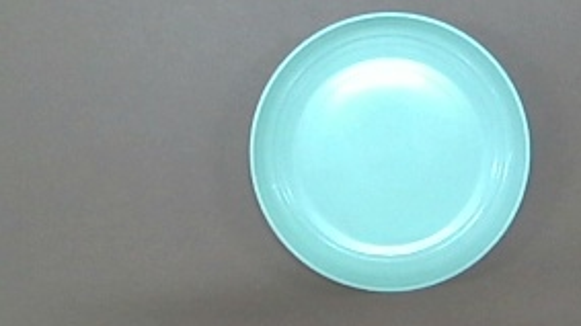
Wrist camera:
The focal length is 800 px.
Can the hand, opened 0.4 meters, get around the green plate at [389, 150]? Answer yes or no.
Yes

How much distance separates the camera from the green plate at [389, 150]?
22.7 inches

